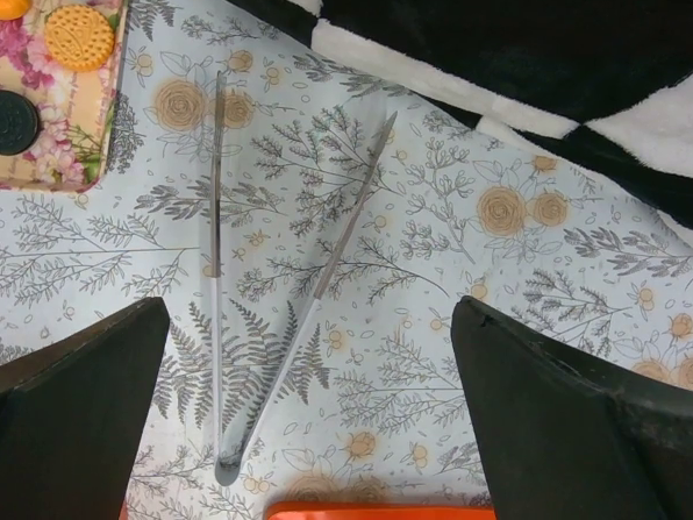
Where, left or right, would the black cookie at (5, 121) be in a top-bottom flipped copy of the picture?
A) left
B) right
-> A)
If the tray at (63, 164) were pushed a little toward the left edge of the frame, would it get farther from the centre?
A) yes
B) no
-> A)
